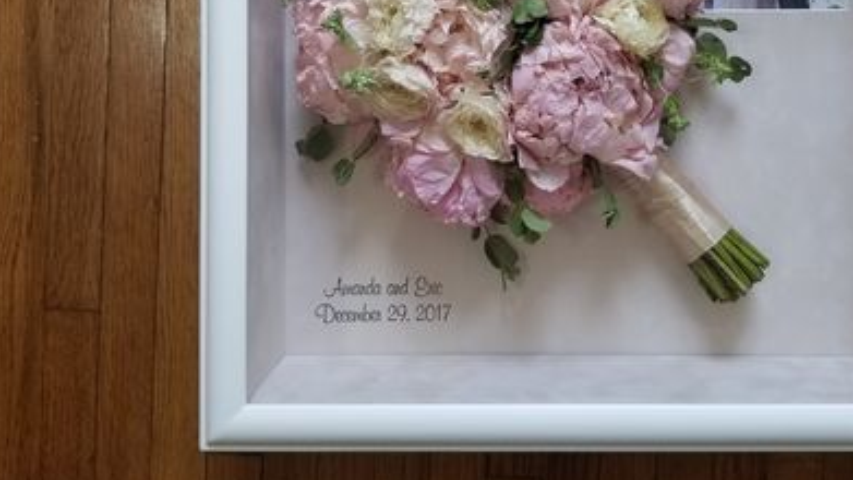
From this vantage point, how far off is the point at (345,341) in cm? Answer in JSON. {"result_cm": 100.1}
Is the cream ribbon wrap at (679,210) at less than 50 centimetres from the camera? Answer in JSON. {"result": false}
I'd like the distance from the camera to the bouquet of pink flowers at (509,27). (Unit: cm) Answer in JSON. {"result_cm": 92.1}
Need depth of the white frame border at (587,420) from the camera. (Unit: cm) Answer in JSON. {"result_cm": 88.4}
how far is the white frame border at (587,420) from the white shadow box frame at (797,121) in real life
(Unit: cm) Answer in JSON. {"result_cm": 26.5}
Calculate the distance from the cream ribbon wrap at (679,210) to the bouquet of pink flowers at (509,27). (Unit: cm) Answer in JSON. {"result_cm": 17.7}
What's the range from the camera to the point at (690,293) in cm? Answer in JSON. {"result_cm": 100.5}
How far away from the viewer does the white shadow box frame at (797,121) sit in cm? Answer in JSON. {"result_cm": 100.7}
